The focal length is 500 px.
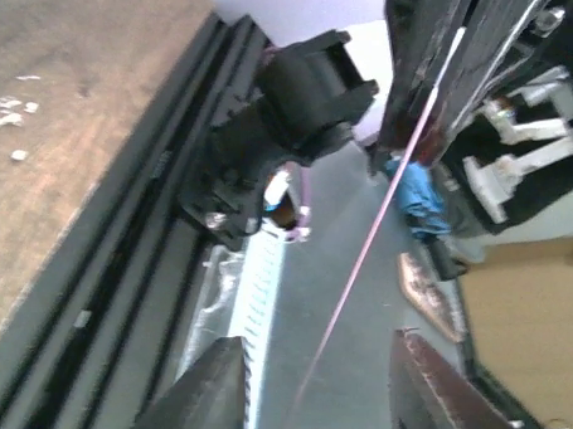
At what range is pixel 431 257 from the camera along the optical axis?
2.599ft

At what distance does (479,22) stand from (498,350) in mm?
3308

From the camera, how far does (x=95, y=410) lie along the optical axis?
0.881ft

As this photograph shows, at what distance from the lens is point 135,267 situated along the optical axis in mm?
330

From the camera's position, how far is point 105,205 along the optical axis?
338 mm

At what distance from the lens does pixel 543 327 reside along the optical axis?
9.767 ft

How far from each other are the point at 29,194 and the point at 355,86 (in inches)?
9.24

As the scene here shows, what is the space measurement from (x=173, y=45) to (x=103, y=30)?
89mm

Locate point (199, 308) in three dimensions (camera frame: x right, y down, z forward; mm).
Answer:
(-61, 66, 355)

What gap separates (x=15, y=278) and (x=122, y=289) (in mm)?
64

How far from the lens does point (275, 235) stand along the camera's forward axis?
1.558ft

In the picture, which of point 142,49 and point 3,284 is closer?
point 3,284

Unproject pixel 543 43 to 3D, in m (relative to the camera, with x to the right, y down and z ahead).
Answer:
(0.071, -0.047, 0.129)

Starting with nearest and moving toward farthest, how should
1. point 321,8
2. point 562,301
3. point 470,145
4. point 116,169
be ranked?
point 116,169, point 321,8, point 470,145, point 562,301

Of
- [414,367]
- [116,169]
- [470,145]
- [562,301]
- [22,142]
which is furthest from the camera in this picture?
[562,301]

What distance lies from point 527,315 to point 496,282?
0.355m

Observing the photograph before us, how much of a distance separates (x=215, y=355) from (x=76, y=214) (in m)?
0.260

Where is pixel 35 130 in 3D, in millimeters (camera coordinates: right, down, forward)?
(-159, -54, 320)

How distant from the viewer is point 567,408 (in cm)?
259.9

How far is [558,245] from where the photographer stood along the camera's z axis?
133.56 inches

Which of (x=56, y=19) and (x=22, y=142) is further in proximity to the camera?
(x=56, y=19)

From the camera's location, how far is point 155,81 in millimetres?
446

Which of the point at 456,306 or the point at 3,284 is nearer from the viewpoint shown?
the point at 3,284
